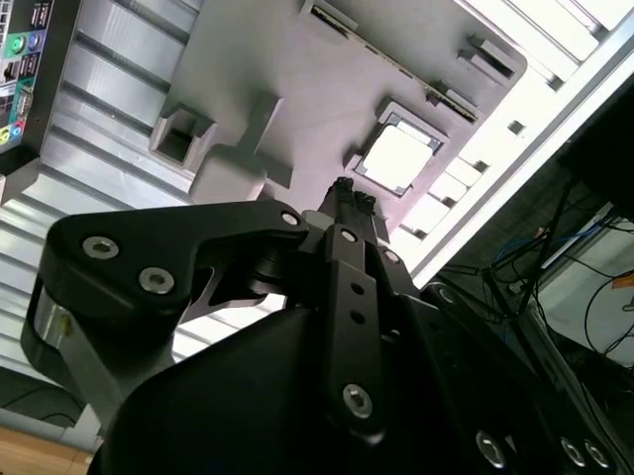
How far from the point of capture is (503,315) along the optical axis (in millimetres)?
1104

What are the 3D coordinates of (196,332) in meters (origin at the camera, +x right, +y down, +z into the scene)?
(-0.132, 0.109, 0.438)

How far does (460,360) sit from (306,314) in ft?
0.12

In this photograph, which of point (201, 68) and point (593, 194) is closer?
point (201, 68)

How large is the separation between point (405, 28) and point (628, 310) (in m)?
1.52

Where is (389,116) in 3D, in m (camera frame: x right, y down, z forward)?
(0.055, -0.088, 0.290)

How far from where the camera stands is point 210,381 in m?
0.06

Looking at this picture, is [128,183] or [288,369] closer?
[288,369]

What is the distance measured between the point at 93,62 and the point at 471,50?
274 mm

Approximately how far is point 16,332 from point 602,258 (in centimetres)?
146.2

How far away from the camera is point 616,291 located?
1287 millimetres

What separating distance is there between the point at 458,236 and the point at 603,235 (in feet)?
3.57

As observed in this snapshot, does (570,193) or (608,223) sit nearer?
(608,223)

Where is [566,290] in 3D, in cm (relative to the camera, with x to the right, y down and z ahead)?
(83.2, 18.2, 129.2)

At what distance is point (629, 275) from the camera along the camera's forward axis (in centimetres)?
124.8

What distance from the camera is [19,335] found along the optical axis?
45.0 centimetres

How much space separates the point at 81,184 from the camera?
34.5 cm

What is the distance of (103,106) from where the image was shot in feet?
1.01

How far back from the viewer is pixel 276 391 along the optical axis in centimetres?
6.7

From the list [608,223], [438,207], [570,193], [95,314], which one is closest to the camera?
[95,314]

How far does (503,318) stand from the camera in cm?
110.7

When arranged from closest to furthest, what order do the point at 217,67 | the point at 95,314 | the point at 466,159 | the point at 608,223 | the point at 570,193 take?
the point at 95,314 → the point at 217,67 → the point at 466,159 → the point at 608,223 → the point at 570,193

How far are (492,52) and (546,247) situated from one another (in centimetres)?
105.1
